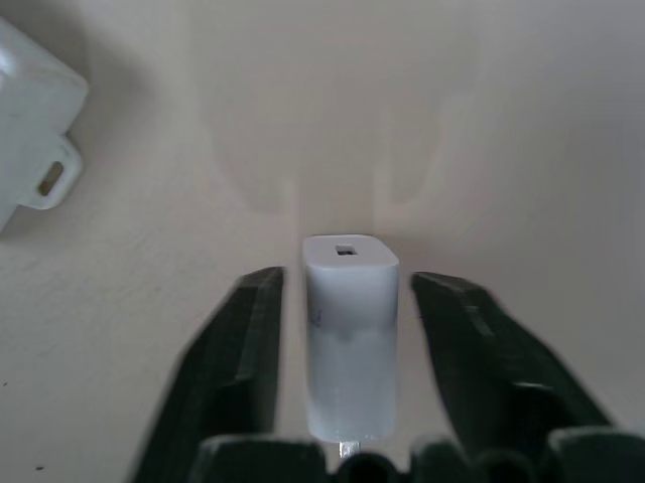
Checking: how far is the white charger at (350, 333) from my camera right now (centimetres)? The camera is 9.3 cm from the white charger at (350, 333).
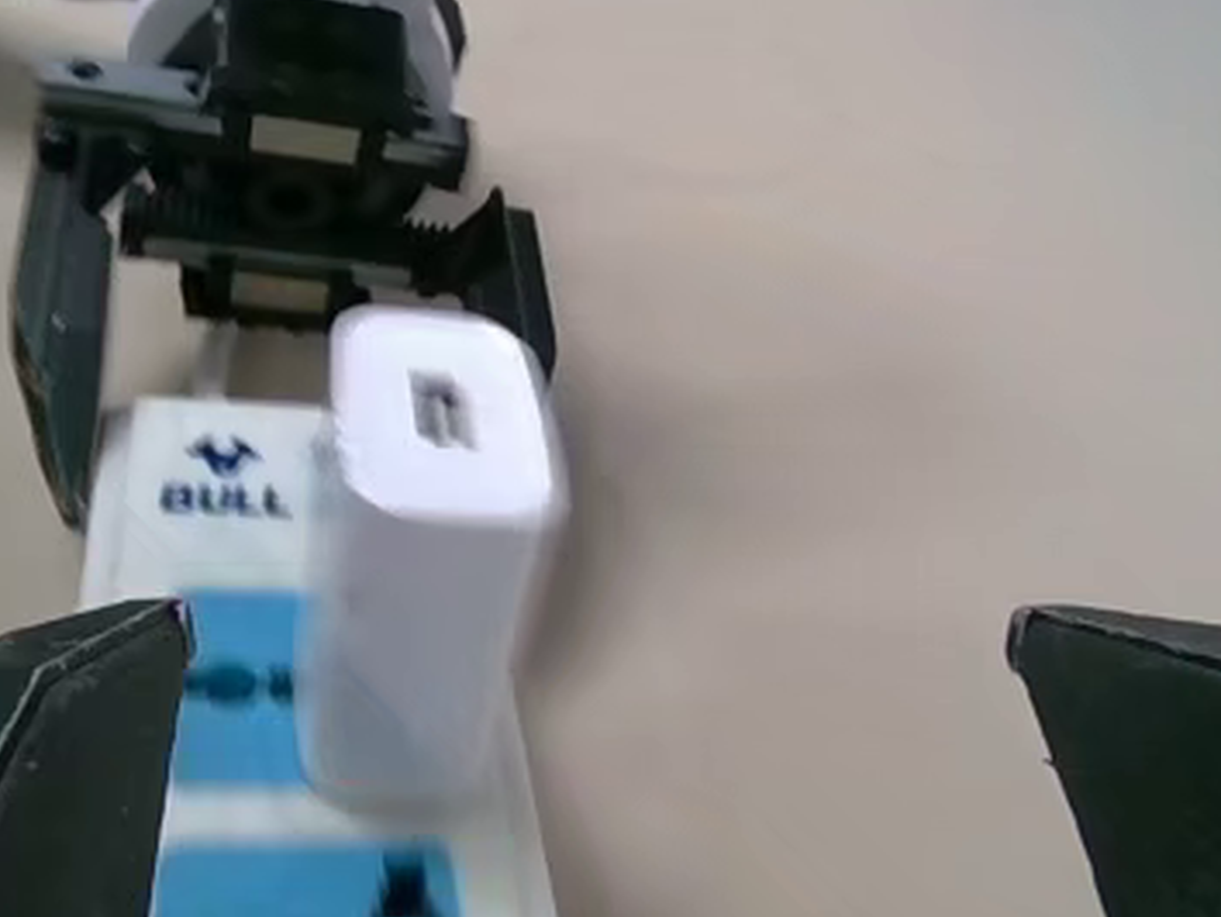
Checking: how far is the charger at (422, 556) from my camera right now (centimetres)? The camera is 14.5 cm from the charger at (422, 556).
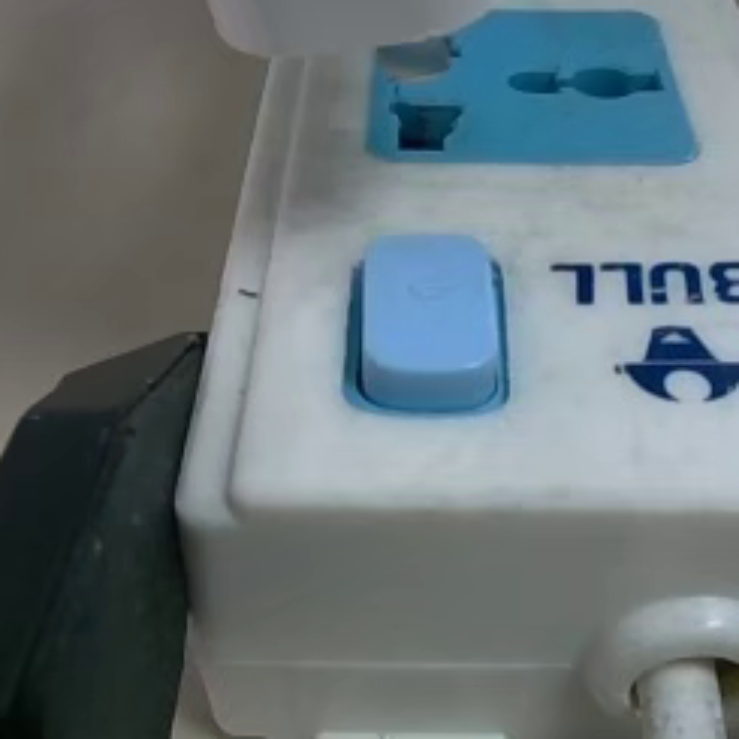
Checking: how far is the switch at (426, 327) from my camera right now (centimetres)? The camera is 9.3 cm from the switch at (426, 327).
